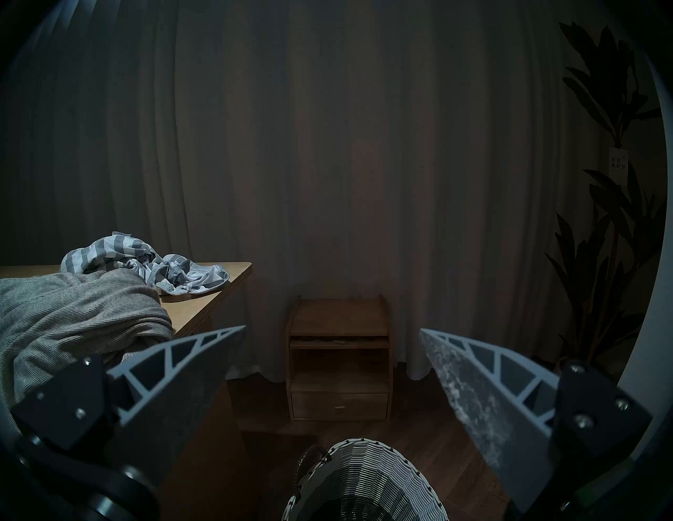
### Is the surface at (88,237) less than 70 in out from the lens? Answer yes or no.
yes

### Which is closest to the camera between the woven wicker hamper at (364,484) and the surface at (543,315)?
the woven wicker hamper at (364,484)

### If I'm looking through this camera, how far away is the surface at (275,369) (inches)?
approx. 48.8 in

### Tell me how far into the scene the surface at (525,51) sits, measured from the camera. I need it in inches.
approx. 30.7 in

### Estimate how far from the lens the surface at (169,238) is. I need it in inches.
approx. 41.1 in

